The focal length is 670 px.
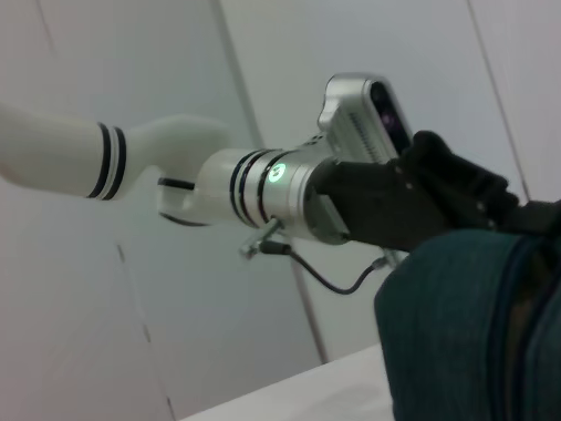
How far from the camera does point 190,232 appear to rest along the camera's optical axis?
1.420 metres

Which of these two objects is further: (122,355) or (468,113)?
(122,355)

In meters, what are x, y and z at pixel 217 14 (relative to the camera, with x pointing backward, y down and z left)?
(-1.422, -0.412, 0.133)

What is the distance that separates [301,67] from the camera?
1133 mm

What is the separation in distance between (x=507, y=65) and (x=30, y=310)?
1.063 m

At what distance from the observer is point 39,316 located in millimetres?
1372

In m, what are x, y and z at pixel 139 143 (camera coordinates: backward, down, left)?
(-0.466, -0.047, 0.098)

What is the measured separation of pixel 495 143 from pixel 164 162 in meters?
0.418

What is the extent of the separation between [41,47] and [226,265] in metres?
0.585

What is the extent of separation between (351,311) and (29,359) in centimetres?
66.7

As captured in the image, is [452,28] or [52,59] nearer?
[452,28]

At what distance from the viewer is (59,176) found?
44.7 cm

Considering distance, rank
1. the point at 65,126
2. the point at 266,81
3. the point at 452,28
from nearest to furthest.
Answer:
the point at 65,126 < the point at 452,28 < the point at 266,81

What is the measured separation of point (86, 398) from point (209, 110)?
656mm

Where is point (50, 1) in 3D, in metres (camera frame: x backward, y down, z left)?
(-1.364, -0.423, 0.467)

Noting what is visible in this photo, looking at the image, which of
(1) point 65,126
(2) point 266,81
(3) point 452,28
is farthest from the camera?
(2) point 266,81

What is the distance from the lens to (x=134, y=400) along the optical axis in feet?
4.621

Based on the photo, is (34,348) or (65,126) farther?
(34,348)

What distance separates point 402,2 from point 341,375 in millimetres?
447

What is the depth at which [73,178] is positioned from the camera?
0.452m

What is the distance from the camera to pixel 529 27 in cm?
65.7

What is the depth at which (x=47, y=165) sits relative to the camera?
17.30 inches

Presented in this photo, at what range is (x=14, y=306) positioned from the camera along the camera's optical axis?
1363 mm
